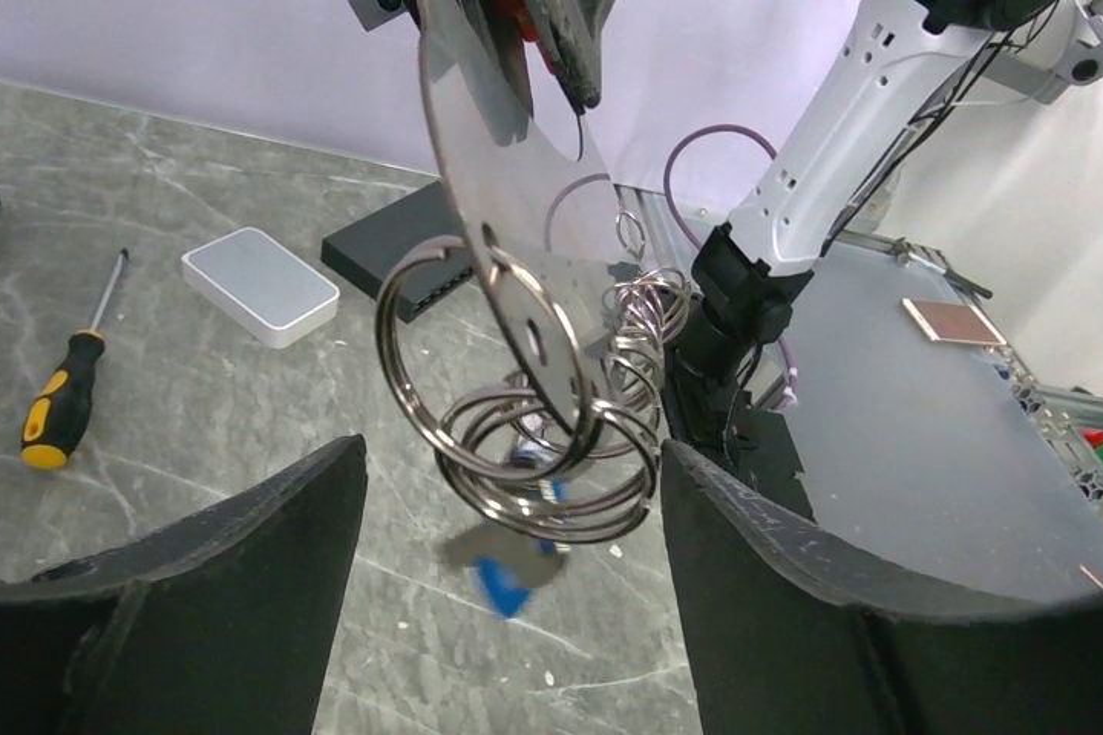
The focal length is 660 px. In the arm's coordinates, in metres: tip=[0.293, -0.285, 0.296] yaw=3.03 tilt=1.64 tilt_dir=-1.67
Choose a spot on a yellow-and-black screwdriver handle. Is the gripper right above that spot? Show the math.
Yellow-and-black screwdriver handle: at (55, 424)
Spot straight below the gripper: below the image
Offset right in the image ≈ -0.215 m
Offset up in the image ≈ 0.146 m
Image right, in the arm's axes = (cos(yaw), sin(yaw)) = (cos(3.03), sin(3.03)) = (-0.994, 0.111)
Image up, in the arm's axes = (-sin(yaw), cos(yaw)) = (-0.111, -0.994)
Move = offset right * image right + offset up * image up = -0.215 * (-0.994, 0.111) + 0.146 * (-0.111, -0.994) = (0.198, -0.169) m
Target = tip + move = (0.293, -0.285) + (0.198, -0.169) = (0.491, -0.454) m
Length of the move = sqrt(0.198^2 + (-0.169)^2) = 0.260 m
Lined up (within 0.02 m)? 0.260 >= 0.02, so no
